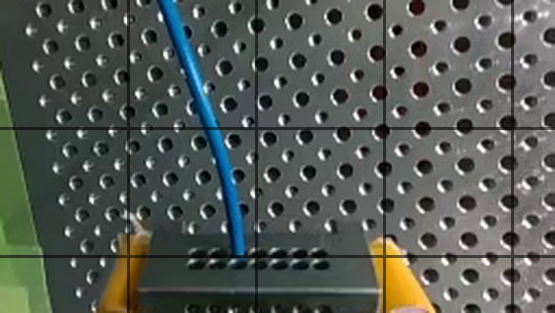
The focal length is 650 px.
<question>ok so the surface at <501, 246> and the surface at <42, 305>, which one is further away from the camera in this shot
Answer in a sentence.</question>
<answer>As for the surface at <501, 246> and the surface at <42, 305>, the farther away is the surface at <42, 305>.</answer>
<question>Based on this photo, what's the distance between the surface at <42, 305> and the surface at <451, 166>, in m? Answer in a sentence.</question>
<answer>In the real scene, the surface at <42, 305> and the surface at <451, 166> are separated by 0.27 metres, point to point.</answer>
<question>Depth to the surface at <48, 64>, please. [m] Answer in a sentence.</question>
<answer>As far as I can tell, the surface at <48, 64> is 0.37 metres from the camera.</answer>
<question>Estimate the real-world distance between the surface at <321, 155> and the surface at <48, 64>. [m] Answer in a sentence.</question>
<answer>A straight line from the surface at <321, 155> to the surface at <48, 64> would be 0.16 metres long.</answer>
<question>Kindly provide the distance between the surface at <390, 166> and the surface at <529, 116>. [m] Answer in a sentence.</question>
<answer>The distance separating the surface at <390, 166> and the surface at <529, 116> is roughly 0.07 metres.</answer>
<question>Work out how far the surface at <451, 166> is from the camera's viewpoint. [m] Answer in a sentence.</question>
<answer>The surface at <451, 166> sits 0.34 metres from the camera.</answer>
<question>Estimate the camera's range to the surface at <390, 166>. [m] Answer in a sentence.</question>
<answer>The distance from the camera to the surface at <390, 166> comes out to 0.35 metres.</answer>
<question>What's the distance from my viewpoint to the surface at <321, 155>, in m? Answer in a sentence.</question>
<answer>Measured from the camera, the surface at <321, 155> is 0.35 metres away.</answer>
